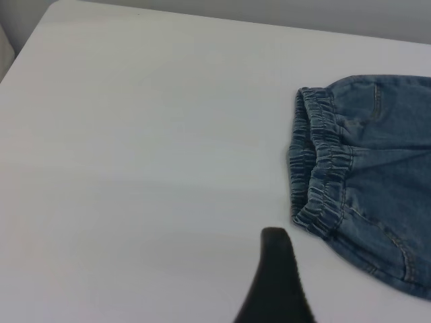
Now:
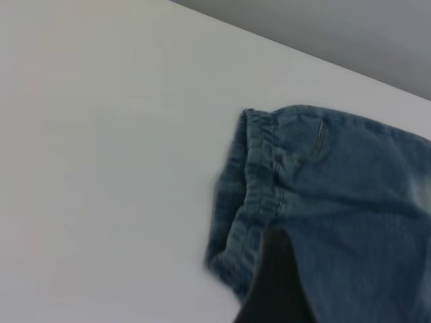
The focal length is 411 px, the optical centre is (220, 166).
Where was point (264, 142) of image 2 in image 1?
[323, 111]
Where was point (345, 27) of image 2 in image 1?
[378, 3]
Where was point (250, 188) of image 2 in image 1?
[319, 149]
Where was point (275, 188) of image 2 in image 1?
[344, 147]
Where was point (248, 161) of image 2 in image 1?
[312, 129]
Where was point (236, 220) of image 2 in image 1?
[313, 178]
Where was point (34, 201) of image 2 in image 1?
[138, 188]
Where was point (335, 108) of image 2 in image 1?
[386, 74]
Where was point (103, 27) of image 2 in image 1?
[164, 50]
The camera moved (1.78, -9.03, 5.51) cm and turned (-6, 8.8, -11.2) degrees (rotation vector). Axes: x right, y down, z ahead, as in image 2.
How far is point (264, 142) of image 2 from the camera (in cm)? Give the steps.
In image 1: (323, 111)
Lens distortion: small
Corrected for the turn = (323, 111) rotated by (6, -8.8, 11.2) degrees = (272, 84)
Shift in y = 84 - 142 = -58 px
Pixels from centre = 84 - 166 = -82 px
Depth = (focal length * move down - pixels from centre * move ahead) / shift = (411 * (-9.03) - (-82) * 5.51) / (-58) = (-3711.33 - (-451.82)) / (-58) = -3259.51 / (-58) = 56.2 cm
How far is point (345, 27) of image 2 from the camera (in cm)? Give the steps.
In image 1: (378, 3)
Lens distortion: small
Corrected for the turn = (378, 3) rotated by (6, -8.8, 11.2) degrees = (346, -11)
Shift in y = -11 - 27 = -38 px
Pixels from centre = -11 - 166 = -177 px
Depth = (focal length * move down - pixels from centre * move ahead) / shift = (411 * (-9.03) - (-177) * 5.51) / (-38) = (-3711.33 - (-975.27)) / (-38) = -2736.06 / (-38) = 72.0 cm
